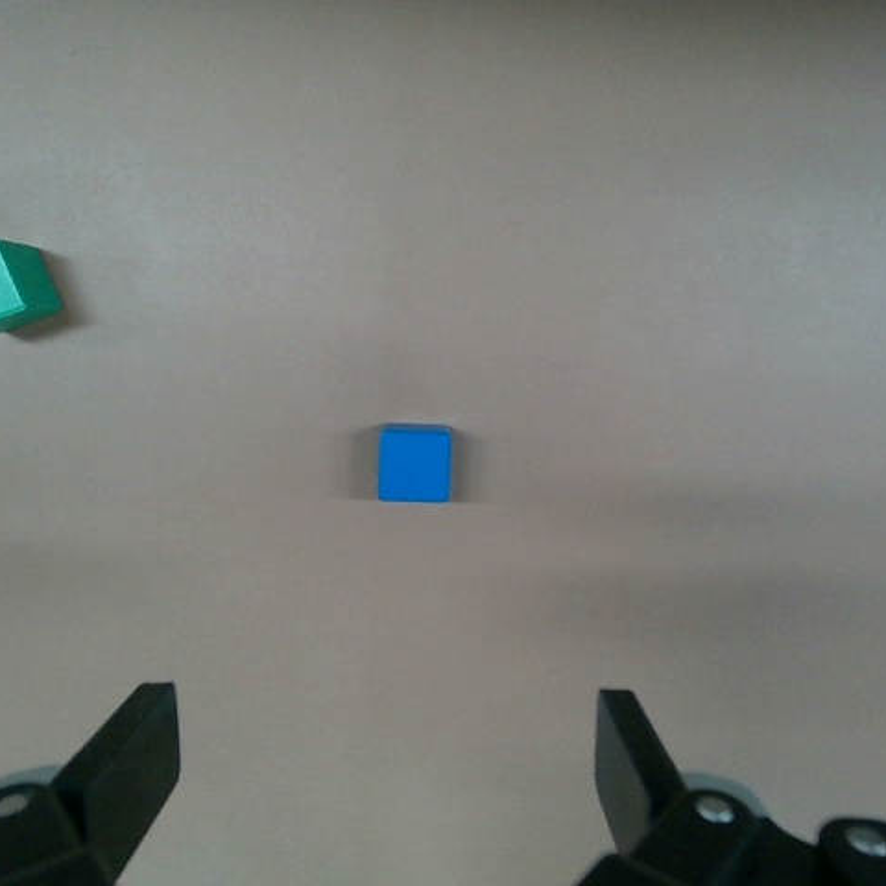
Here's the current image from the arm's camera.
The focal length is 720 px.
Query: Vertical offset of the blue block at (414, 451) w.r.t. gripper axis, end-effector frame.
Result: 0.7 inches up
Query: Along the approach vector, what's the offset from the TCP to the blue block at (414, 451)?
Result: 13.0 inches
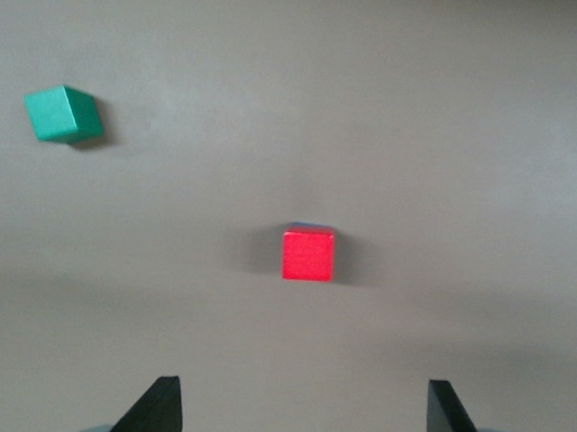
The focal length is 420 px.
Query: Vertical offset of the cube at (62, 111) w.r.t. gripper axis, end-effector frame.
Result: 6.4 inches up
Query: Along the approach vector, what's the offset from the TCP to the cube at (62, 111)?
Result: 12.2 inches
